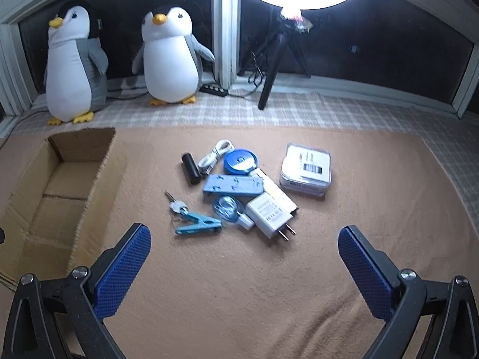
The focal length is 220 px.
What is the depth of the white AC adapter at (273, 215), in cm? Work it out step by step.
Physical size ≈ 3.7 cm
Edges: (260, 229), (282, 208)
Size in pixels = sqrt((282 - 260)^2 + (229 - 208)^2) = 30 px
Depth = focal length * physical size / size in pixels = 220 * 3.7 / 30 = 27.1 cm
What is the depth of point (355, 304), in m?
0.193
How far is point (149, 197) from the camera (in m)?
0.290
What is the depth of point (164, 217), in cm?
27.1
